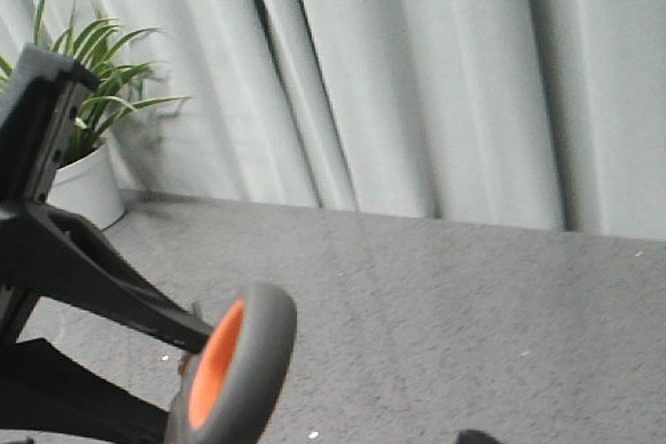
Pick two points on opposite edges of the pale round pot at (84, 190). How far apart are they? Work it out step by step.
True size ≈ 12.3 cm
Edge pixels: (72, 164), (107, 226)
Apparent size = √((107 - 72)² + (226 - 164)²) = 71 px
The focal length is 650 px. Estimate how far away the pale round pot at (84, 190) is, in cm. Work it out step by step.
Depth = focal length × true size / apparent size = 650 × 12.3 / 71 = 112.6 cm
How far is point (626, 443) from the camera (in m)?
0.43
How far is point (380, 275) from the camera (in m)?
0.71
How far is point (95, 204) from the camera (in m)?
1.07
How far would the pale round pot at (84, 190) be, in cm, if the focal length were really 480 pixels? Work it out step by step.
Depth = focal length × true size / apparent size = 480 × 12.3 / 71 = 83.2 cm
